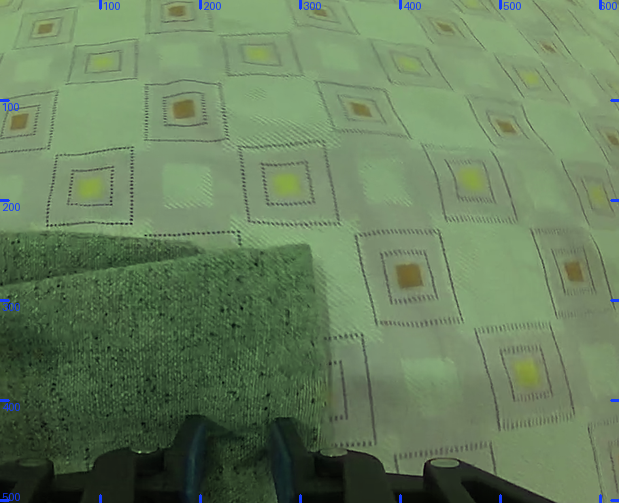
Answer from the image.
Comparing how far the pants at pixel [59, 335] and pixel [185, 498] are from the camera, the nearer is pixel [185, 498].
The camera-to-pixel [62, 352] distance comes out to 5.1 inches.
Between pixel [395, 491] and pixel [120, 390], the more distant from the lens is pixel [120, 390].
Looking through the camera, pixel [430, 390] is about 6.7 inches away.
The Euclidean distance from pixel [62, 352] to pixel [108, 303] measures 0.8 inches.
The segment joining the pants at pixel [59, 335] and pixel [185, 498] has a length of 2.7 inches.
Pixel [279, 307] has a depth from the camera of 5.7 inches.
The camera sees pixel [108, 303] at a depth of 5.3 inches.
